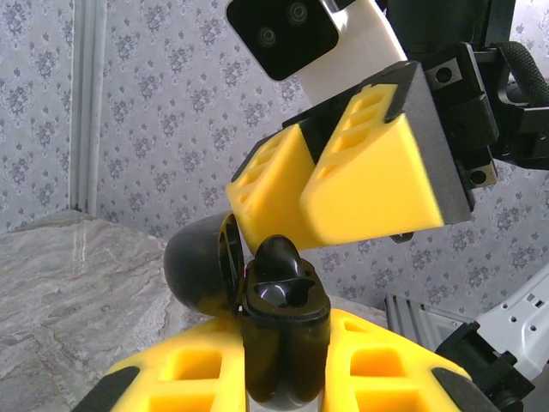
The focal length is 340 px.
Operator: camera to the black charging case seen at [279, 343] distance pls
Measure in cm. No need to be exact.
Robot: About 7 cm
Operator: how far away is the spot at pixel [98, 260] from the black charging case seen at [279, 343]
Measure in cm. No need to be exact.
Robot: About 62 cm
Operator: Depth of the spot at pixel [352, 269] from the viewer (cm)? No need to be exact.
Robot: About 72 cm
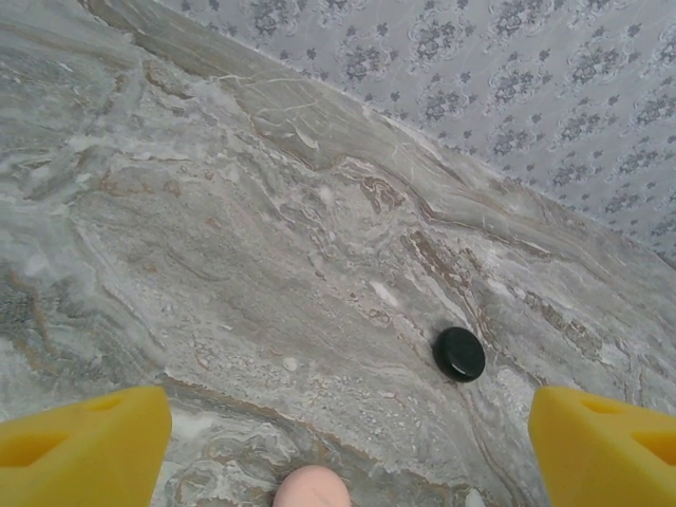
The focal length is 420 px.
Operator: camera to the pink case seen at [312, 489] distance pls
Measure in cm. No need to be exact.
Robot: About 25 cm
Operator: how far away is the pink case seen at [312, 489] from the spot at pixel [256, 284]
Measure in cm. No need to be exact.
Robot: About 15 cm
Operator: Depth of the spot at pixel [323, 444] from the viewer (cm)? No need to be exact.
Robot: About 29 cm
